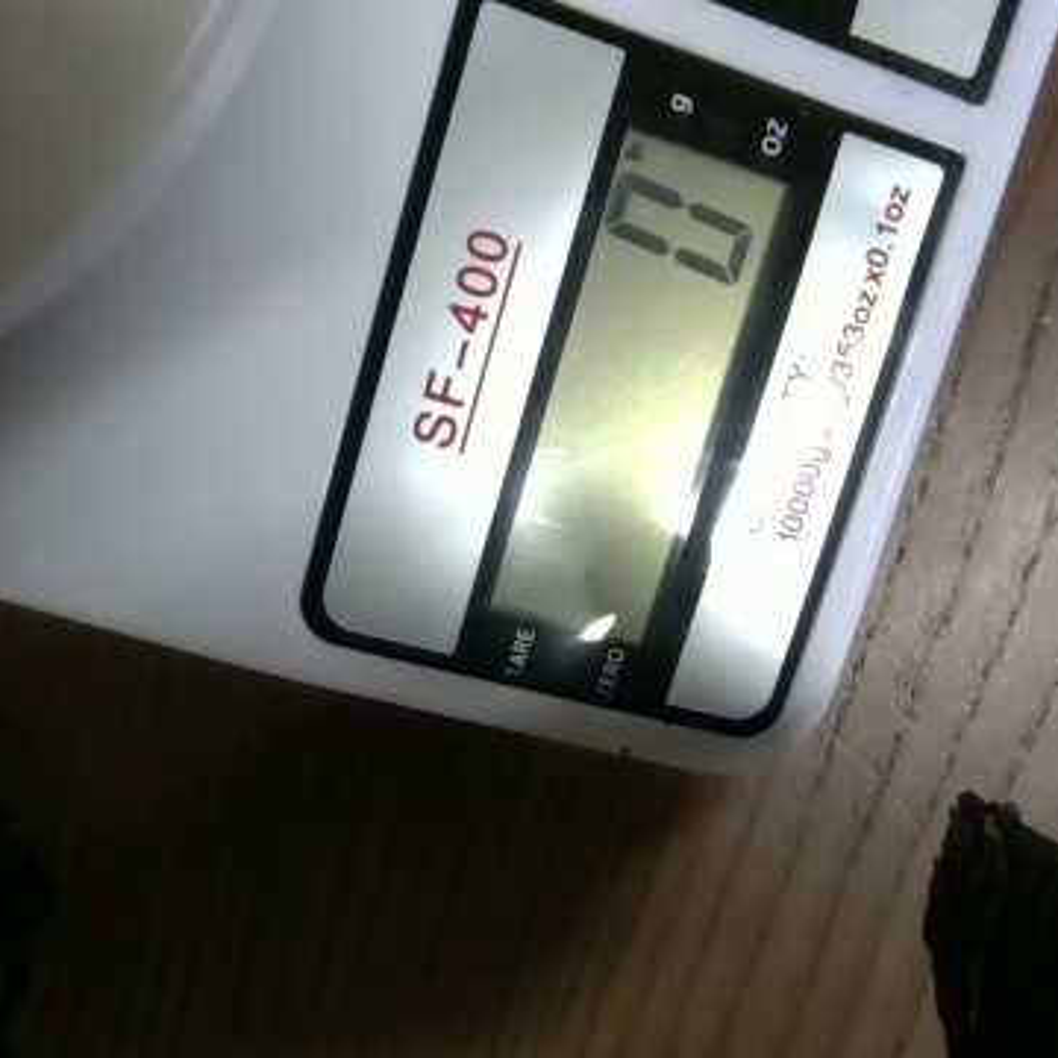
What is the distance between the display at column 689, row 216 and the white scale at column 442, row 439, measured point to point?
1.4 in
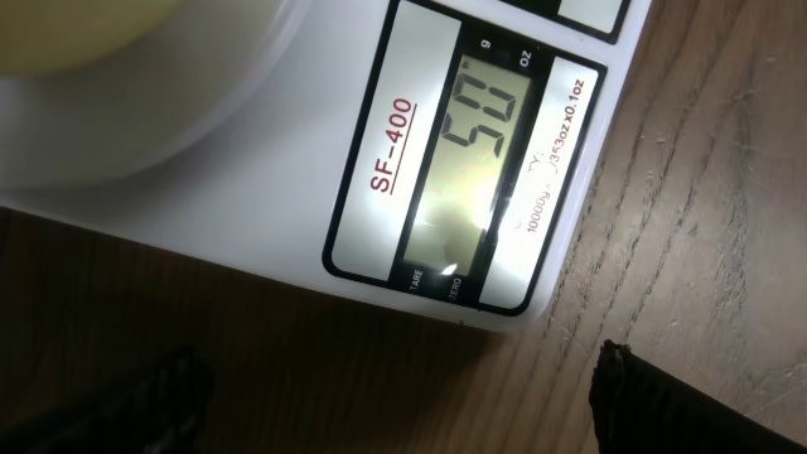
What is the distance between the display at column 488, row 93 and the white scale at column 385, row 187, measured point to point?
1.3 in
